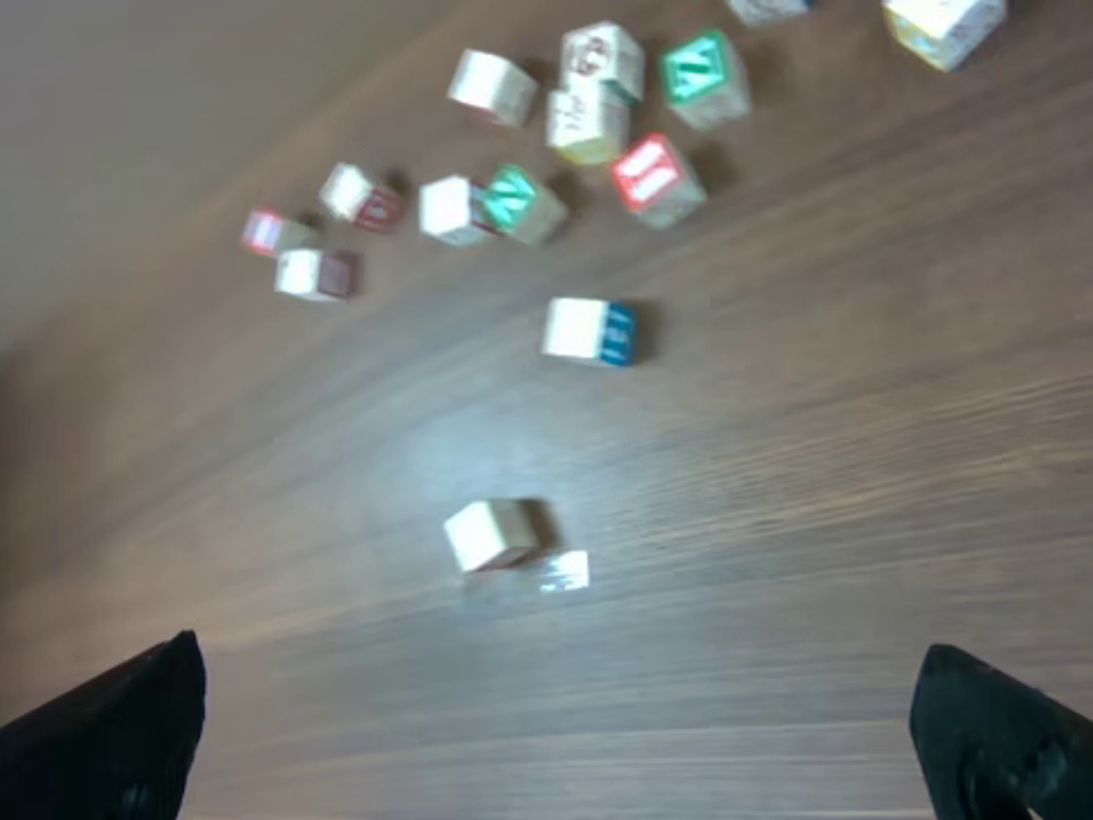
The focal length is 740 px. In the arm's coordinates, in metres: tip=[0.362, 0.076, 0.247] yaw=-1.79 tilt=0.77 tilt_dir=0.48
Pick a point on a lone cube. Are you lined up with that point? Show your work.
Lone cube: at (497, 536)
Where the gripper would land, going straight down: (883, 564)
Offset right in the picture ≈ -0.184 m
Offset up in the picture ≈ 0.007 m
Picture right, in the arm's axes = (cos(yaw), sin(yaw)) = (cos(-1.79), sin(-1.79)) = (-0.217, -0.976)
Picture up, in the arm's axes = (-sin(yaw), cos(yaw)) = (0.976, -0.217)
Move = offset right × picture right + offset up × picture up = -0.184 × (-0.217, -0.976) + 0.007 × (0.976, -0.217) = (0.047, 0.178) m
New position = tip + move = (0.362, 0.076) + (0.047, 0.178) = (0.409, 0.254) m
Length of the move = √(0.047² + 0.178²) = 0.184 m
Lined up (within 0.02 m)? 0.184 ≥ 0.02, so no
